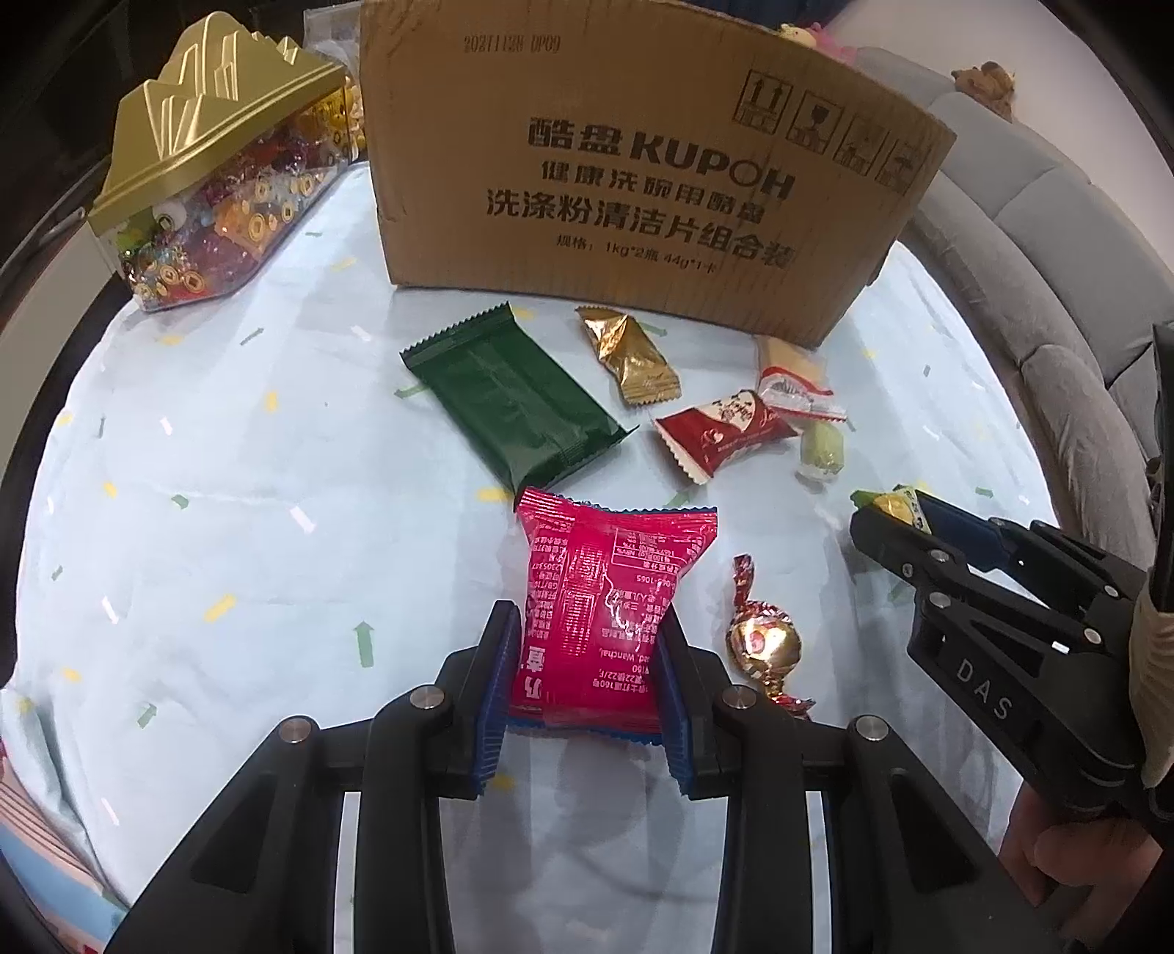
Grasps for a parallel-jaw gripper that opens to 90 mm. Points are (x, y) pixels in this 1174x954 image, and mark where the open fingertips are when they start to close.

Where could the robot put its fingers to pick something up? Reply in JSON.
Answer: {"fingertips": [[694, 396], [756, 480]]}

